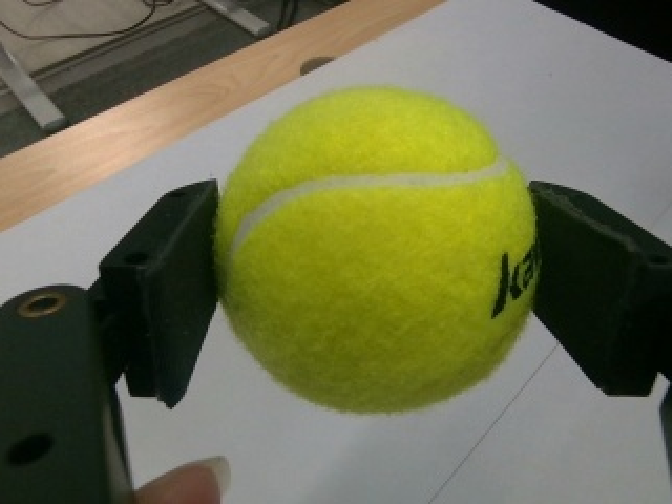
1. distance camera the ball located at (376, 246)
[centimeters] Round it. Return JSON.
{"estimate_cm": 6}
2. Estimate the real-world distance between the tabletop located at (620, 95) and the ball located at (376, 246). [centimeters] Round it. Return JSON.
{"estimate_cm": 46}
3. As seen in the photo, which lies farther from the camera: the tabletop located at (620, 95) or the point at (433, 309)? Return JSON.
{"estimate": "tabletop located at (620, 95)"}
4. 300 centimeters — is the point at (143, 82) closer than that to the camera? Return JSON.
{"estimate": true}
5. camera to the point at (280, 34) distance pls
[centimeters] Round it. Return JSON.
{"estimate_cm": 50}
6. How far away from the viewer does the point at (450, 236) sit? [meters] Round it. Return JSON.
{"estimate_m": 0.06}
